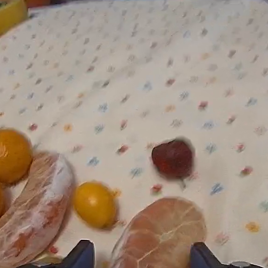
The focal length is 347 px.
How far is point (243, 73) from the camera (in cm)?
28.4
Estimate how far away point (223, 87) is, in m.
0.273
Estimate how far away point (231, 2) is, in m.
0.402
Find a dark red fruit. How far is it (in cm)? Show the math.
Location: (172, 157)
Edges: (153, 166), (194, 155)
Apparent size = √((194 − 153)² + (166 − 155)²) = 42 px
Real size ≈ 2.6 cm
Depth = focal length × real size ÷ apparent size = 347 × 2.6 ÷ 42 = 21.5 cm
